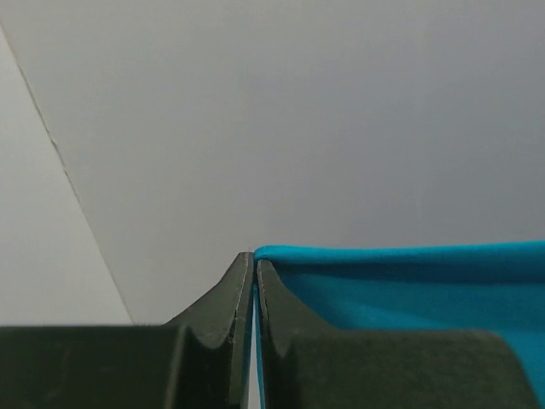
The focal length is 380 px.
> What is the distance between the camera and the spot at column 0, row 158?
Roughly 27.7 cm
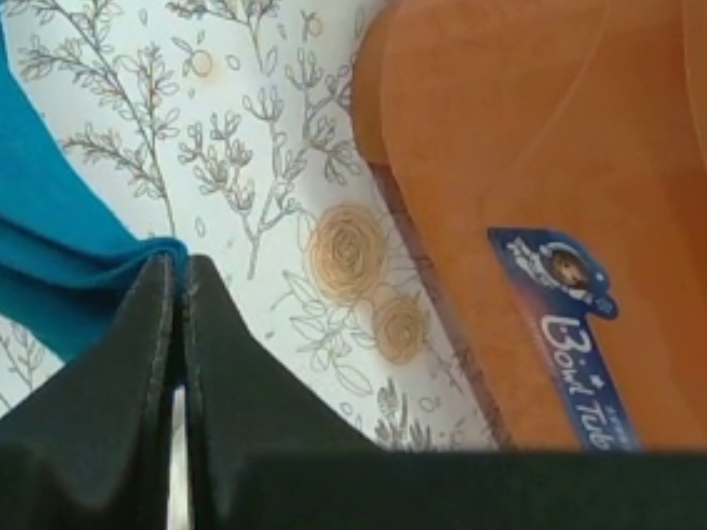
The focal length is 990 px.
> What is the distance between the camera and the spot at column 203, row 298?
Roughly 12.4 cm
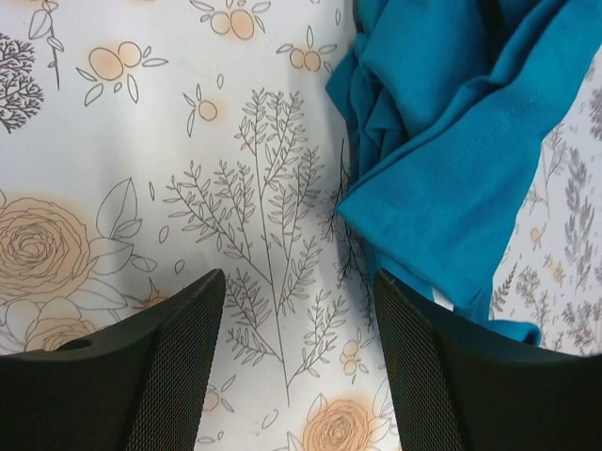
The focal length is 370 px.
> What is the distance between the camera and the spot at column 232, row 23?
Roughly 16.3 cm
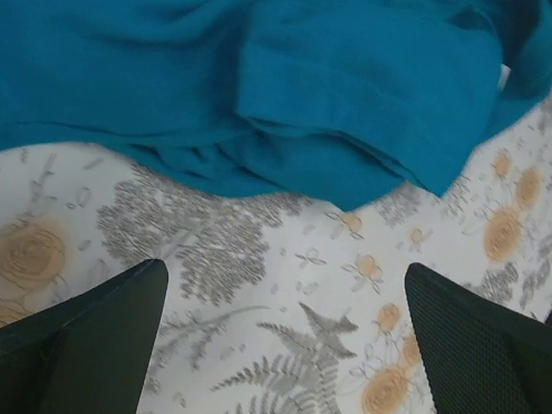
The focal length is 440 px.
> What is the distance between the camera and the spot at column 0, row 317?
Roughly 18.7 cm
